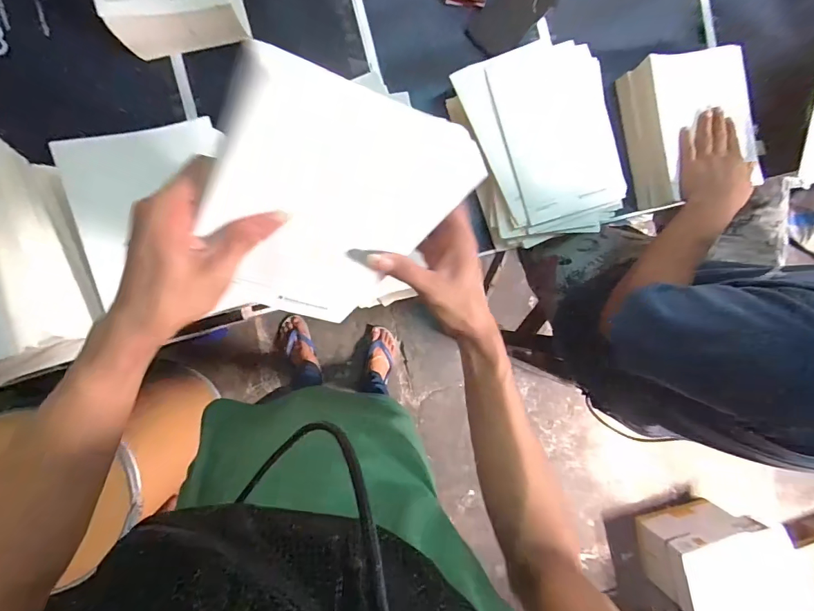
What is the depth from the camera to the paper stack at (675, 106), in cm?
66.6
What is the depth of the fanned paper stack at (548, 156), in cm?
64.4
